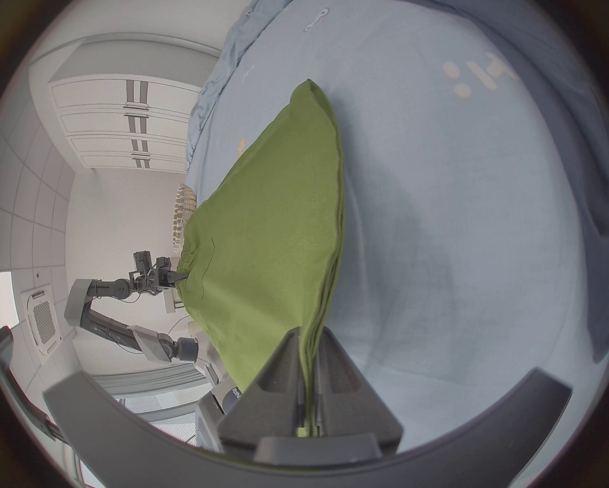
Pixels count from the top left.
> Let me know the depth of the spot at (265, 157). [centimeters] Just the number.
15.1
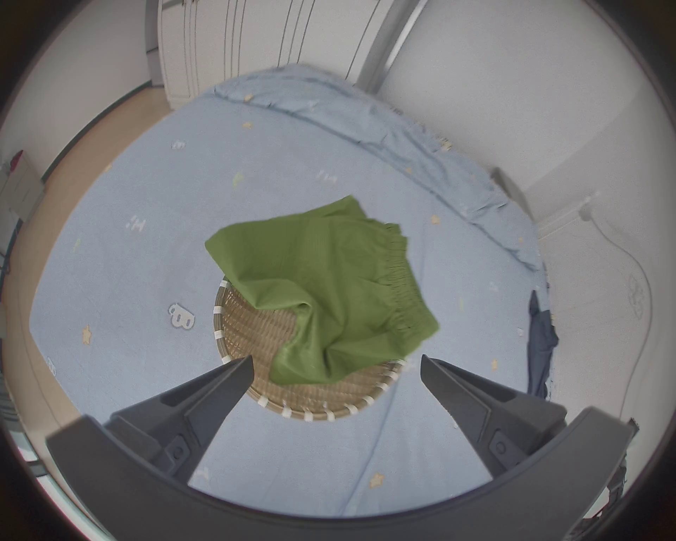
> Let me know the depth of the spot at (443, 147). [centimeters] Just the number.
64.5
